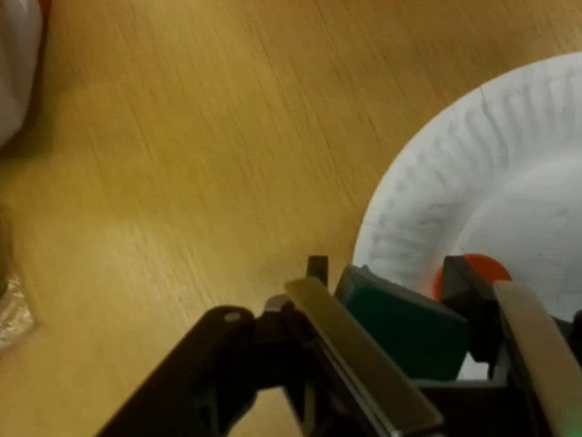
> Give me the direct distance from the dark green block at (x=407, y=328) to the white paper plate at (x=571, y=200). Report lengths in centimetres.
13.0 centimetres
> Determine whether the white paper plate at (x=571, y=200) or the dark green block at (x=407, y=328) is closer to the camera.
the dark green block
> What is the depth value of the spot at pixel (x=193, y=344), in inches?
4.1 inches
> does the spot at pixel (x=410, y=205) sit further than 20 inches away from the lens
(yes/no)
no
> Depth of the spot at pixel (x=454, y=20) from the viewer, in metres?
0.228 metres
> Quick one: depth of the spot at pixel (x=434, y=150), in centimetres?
22.3 centimetres
